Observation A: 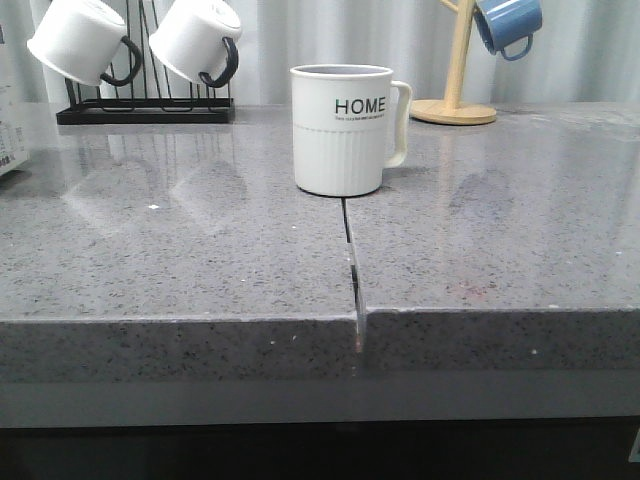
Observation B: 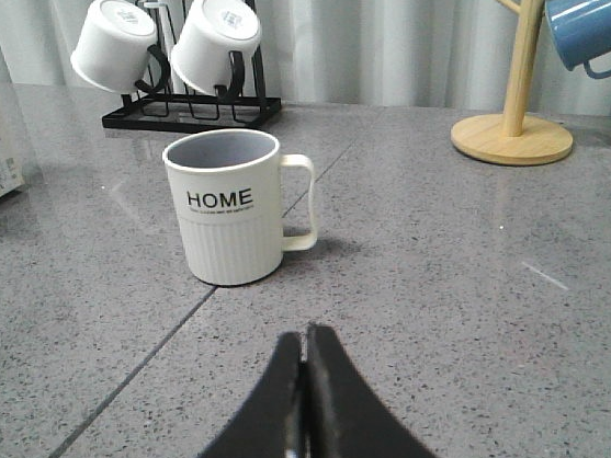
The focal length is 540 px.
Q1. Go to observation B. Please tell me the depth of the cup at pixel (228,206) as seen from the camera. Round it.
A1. 36 centimeters from the camera.

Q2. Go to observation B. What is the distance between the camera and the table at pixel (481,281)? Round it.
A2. Somewhere near 39 centimeters.

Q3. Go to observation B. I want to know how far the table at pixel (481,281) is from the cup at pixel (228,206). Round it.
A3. 19 centimeters or so.

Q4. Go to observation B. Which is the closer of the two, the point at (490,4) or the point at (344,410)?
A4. That's the point at (344,410).

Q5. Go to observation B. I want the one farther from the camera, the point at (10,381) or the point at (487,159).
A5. It's the point at (487,159).

